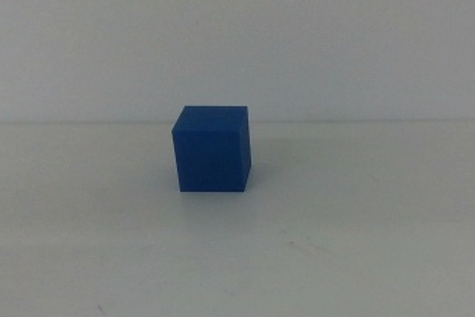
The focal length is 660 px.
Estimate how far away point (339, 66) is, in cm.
61.7
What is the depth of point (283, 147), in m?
0.591
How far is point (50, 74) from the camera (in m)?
0.630
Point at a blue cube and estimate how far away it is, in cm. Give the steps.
Pixel: (211, 147)
Edge pixels: (211, 106), (211, 191)
Span in pixels = 191 - 106 = 85 px
Real span ≈ 6.7 cm
Distance from the camera = focal length · real span / span in pixels = 660 · 6.7 / 85 = 52.0 cm
